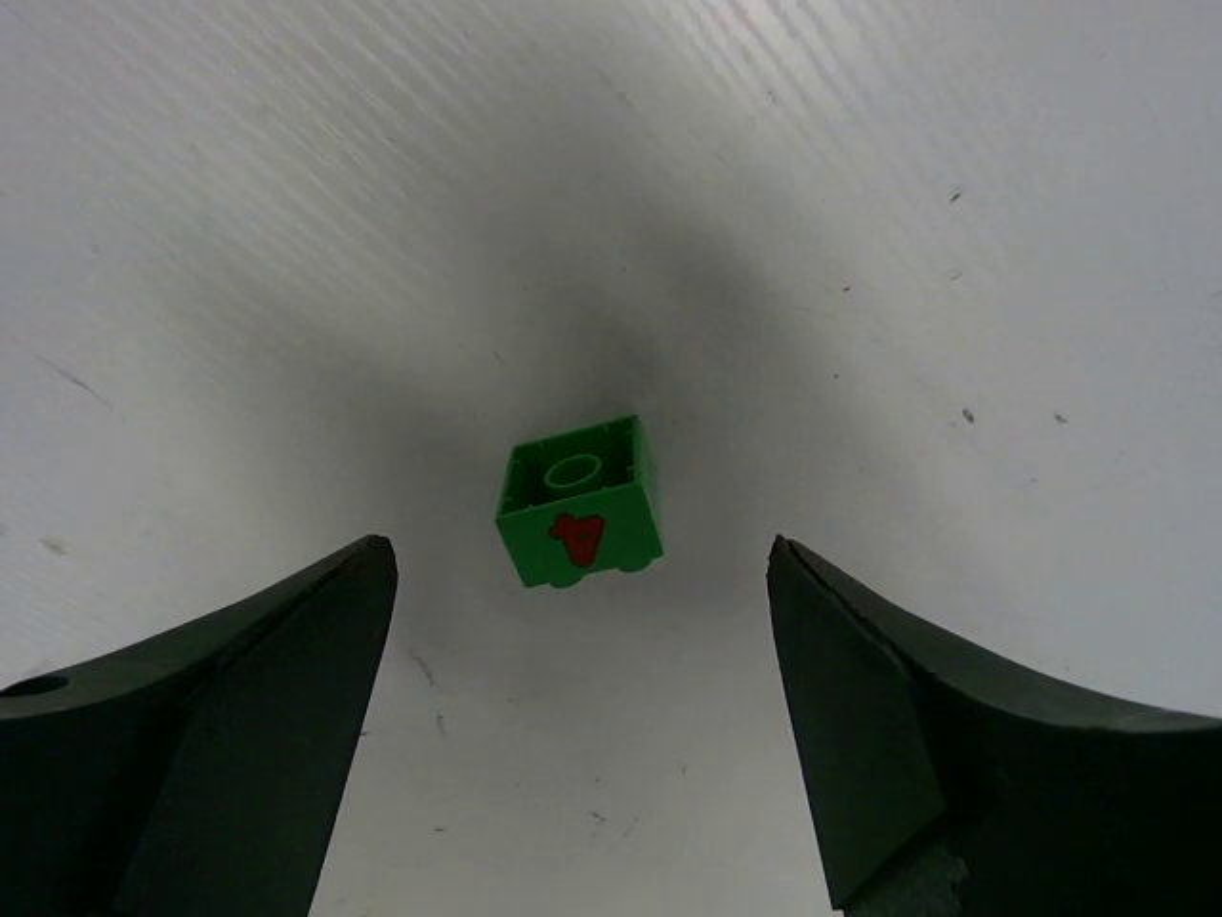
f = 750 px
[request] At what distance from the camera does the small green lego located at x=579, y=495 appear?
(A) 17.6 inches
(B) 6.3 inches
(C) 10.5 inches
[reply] (B)
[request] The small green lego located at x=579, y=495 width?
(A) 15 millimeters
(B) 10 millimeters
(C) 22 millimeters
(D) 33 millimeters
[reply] (D)
